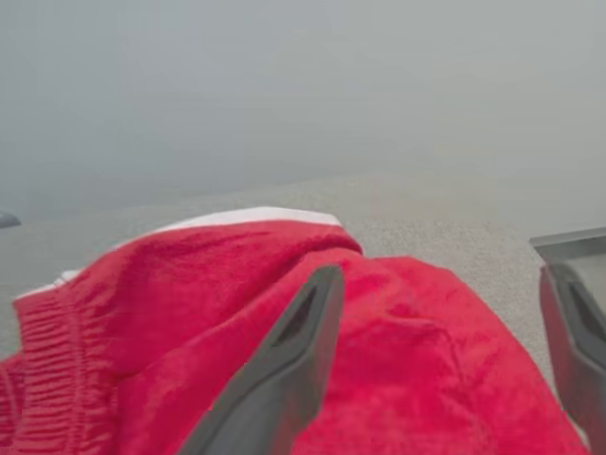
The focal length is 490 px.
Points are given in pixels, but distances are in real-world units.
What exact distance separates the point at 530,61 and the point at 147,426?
2.030ft

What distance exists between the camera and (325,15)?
57.7 centimetres

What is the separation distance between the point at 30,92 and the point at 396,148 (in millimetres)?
421

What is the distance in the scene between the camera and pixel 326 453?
0.477 feet

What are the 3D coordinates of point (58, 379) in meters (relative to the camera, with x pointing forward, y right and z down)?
(0.166, -0.071, 0.046)

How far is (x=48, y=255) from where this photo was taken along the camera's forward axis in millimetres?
364

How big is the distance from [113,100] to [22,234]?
27.7 centimetres

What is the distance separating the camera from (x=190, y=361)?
0.562ft

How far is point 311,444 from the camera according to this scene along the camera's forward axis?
0.490 ft

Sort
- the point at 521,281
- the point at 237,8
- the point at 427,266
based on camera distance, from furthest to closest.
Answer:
1. the point at 237,8
2. the point at 521,281
3. the point at 427,266

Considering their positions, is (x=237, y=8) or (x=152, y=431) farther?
(x=237, y=8)

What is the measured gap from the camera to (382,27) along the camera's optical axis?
582mm

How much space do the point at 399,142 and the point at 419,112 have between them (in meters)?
0.049

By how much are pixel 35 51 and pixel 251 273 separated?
0.522 m

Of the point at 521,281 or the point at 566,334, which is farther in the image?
the point at 521,281

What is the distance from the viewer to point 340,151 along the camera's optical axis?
669 millimetres

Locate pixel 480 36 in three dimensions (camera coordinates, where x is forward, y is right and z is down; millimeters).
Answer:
(583, 216, -240)

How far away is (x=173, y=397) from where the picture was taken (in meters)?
0.164

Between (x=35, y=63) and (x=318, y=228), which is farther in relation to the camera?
(x=35, y=63)

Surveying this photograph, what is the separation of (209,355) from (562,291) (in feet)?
0.399

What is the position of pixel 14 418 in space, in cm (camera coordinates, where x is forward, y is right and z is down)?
(16.8, -8.4, 5.7)

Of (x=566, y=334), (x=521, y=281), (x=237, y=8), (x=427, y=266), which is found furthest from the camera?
(x=237, y=8)

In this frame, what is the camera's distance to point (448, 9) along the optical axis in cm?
56.8
